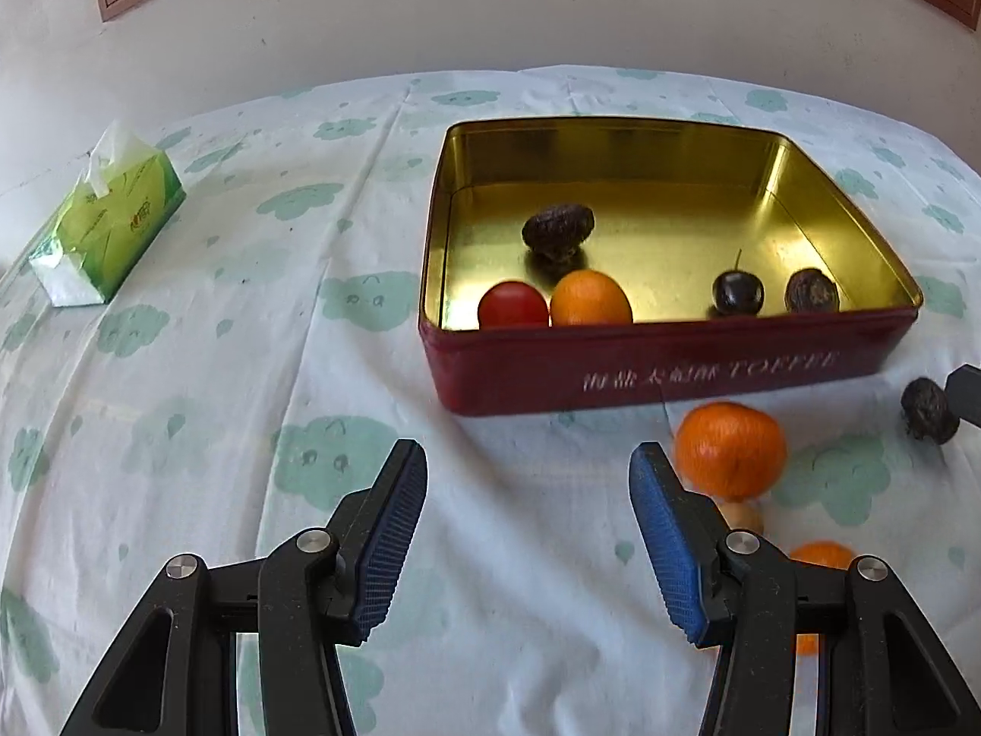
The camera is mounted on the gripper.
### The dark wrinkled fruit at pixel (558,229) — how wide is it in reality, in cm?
approx. 3.8cm

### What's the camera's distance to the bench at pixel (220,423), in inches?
approx. 7.2in

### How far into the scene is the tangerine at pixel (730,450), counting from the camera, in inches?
approx. 5.6in

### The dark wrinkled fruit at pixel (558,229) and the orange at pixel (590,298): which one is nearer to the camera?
the orange

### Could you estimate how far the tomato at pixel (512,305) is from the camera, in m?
approx. 0.198m

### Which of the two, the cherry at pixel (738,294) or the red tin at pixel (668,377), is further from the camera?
the cherry

